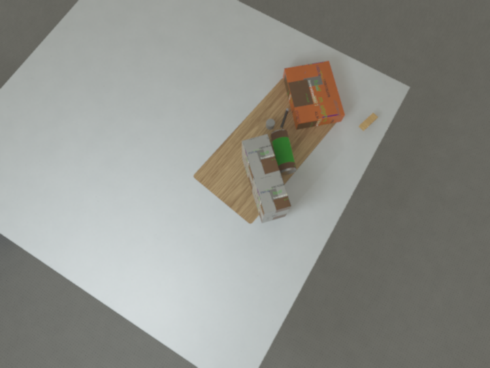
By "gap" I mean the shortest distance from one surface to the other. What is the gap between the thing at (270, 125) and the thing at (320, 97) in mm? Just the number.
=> 65
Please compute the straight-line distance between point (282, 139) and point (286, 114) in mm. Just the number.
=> 114
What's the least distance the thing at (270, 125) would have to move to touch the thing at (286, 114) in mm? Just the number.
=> 19
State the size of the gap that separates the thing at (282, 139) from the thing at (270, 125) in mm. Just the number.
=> 24
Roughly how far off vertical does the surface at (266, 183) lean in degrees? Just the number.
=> 90
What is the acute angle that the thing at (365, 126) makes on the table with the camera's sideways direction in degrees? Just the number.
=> 42
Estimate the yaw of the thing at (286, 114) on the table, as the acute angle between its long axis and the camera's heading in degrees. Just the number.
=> 18
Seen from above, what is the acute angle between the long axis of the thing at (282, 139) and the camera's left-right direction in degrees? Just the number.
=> 79
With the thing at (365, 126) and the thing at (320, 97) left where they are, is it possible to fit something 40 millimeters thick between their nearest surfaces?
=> Yes
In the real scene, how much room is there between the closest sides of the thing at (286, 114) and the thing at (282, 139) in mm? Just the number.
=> 7
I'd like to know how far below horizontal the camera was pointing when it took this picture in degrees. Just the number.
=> 74
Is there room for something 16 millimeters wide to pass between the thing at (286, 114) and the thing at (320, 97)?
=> No
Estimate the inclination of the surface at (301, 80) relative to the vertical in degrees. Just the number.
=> 90
